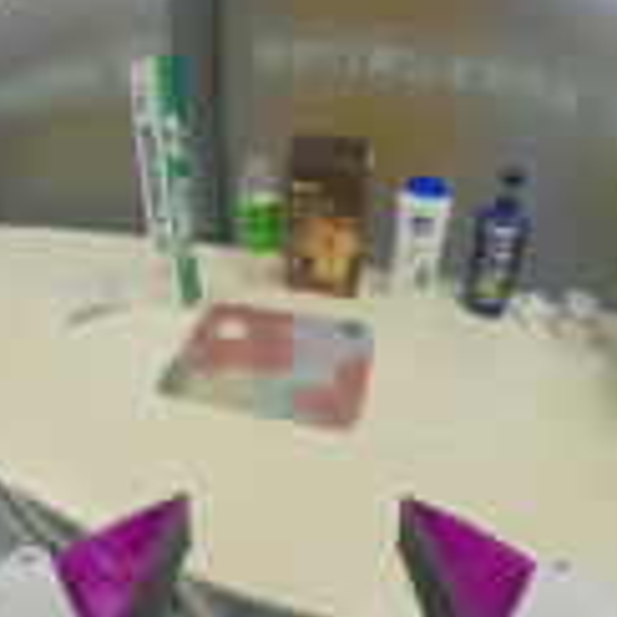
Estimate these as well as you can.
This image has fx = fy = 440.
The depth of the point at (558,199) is 72.0 centimeters.
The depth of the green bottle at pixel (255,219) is 67.7 centimeters.
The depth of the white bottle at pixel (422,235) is 63.4 centimeters.
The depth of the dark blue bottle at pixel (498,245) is 60.9 centimeters.
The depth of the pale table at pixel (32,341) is 60.6 centimeters.
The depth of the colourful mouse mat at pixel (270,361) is 58.1 centimeters.
